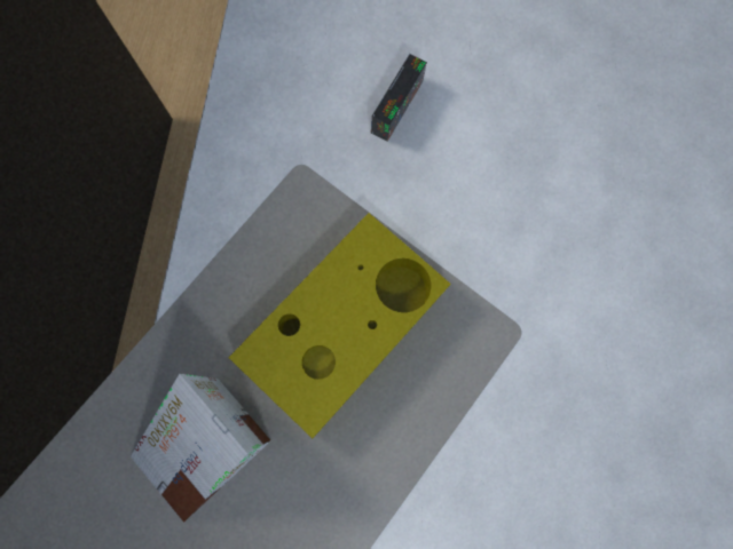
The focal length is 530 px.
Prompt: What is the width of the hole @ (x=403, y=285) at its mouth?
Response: about 51 millimeters

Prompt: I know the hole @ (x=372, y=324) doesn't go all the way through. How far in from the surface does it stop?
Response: about 10 millimeters

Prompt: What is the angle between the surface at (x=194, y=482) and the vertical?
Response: about 42°

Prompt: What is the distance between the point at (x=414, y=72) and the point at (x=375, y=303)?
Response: about 240 millimeters

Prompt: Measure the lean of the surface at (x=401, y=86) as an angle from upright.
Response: about 90°

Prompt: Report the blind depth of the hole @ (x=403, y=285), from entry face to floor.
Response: about 34 millimeters

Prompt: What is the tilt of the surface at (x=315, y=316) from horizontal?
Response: about 0°

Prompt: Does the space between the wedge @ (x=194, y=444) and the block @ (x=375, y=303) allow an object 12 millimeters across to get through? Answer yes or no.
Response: yes

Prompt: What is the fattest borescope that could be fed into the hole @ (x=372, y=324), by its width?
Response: about 9 millimeters

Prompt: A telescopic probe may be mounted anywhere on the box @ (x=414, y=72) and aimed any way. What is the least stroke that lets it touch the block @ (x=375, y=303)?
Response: about 94 millimeters

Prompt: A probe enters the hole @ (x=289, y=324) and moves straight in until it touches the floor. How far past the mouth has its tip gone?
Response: about 32 millimeters

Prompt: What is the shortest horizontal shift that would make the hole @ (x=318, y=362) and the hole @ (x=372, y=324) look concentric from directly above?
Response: about 57 millimeters

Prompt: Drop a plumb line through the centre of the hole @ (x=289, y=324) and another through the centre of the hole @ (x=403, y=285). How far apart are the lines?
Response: about 108 millimeters

